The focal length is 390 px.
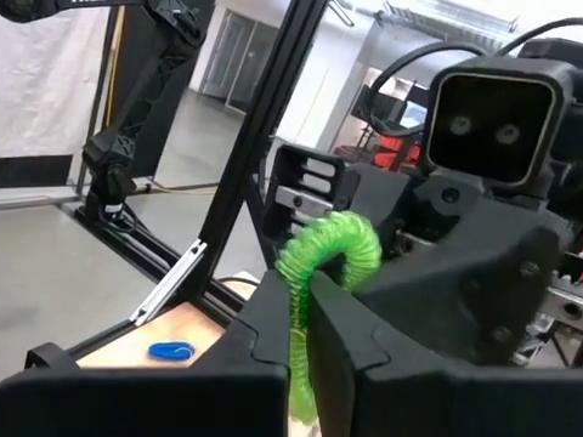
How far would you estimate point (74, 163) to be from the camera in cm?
240.7

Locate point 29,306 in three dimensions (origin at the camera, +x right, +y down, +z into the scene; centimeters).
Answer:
(-109.2, 36.7, 151.4)

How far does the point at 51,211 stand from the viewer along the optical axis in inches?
87.08

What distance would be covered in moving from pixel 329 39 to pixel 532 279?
517.0 centimetres

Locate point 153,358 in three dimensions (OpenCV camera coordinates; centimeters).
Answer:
(-17.5, 17.7, 47.6)

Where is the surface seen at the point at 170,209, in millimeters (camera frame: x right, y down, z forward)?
(-923, -70, 2890)

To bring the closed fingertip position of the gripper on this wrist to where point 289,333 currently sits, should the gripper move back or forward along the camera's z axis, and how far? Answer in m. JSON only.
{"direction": "back", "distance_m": 0.039}

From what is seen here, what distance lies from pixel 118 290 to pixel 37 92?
1162 mm

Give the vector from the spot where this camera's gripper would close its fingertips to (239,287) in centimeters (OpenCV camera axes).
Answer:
(-9.4, 10.3, 58.1)

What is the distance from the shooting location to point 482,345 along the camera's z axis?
143 millimetres

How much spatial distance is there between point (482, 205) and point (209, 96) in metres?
5.418

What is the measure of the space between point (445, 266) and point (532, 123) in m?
0.081

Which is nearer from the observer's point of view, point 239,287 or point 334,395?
point 334,395

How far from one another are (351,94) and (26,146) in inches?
148.00

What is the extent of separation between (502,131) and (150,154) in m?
3.212

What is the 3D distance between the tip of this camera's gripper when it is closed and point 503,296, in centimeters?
7.8

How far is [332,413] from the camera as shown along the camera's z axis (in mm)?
76

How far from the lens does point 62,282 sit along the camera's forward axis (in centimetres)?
171.9

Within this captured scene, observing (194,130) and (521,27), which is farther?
(194,130)

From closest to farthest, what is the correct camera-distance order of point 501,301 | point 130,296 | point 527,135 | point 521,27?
point 501,301 < point 527,135 < point 130,296 < point 521,27

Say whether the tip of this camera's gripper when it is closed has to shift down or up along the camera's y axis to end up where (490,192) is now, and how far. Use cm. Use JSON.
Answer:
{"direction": "up", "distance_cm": 3.0}

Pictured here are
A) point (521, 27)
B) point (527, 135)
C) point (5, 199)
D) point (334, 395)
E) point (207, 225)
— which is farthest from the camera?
point (521, 27)

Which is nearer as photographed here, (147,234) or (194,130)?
(147,234)

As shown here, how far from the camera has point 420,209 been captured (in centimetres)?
18.0

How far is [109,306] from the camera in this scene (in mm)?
1718

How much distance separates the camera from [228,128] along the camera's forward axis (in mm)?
5073

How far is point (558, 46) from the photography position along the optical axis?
0.209 metres
